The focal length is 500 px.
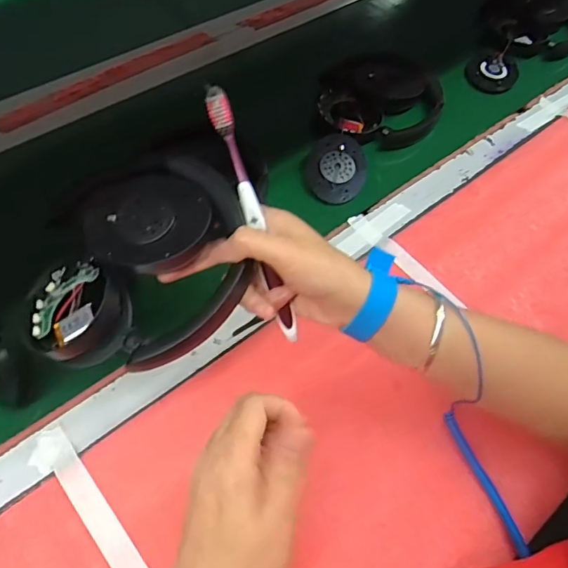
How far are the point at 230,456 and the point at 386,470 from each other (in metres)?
0.179

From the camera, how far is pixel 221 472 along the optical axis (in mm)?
273

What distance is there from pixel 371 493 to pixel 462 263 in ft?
0.801

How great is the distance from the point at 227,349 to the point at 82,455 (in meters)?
0.142

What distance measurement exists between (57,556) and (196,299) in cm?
20.6

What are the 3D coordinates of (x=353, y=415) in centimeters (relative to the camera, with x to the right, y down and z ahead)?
(5.8, 10.9, 41.9)

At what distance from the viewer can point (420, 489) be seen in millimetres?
401

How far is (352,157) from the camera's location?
0.558 meters

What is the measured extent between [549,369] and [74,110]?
22.29 inches

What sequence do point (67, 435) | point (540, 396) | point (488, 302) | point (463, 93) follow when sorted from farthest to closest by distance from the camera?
point (463, 93), point (488, 302), point (67, 435), point (540, 396)

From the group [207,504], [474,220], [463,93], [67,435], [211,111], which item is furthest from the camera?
[463,93]

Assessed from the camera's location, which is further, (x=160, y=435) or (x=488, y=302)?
(x=488, y=302)

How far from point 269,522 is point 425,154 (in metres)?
0.525

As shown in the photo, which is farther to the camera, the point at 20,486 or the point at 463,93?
the point at 463,93

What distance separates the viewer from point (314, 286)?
32.6 cm

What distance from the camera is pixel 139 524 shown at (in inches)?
14.96

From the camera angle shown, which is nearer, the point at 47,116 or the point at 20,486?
the point at 20,486

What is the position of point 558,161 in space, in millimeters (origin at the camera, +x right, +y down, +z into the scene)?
(318, -142, 565)

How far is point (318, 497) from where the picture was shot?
0.392 metres

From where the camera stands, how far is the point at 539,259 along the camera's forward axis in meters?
0.517

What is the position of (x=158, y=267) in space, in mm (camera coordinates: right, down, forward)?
(-90, -12, 359)

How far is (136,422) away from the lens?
1.387 ft

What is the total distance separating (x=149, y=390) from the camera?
0.438 meters
